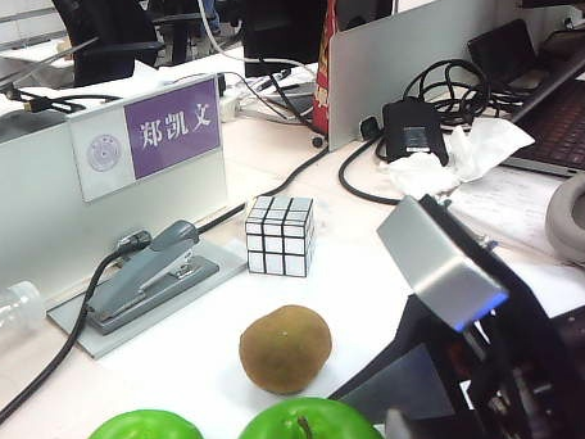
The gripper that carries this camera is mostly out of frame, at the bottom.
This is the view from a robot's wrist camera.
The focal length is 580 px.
sideways offset the stapler at x=158, y=274 vs gripper
Report lengths in inches. Just the number. Count right as positive.
-1.9
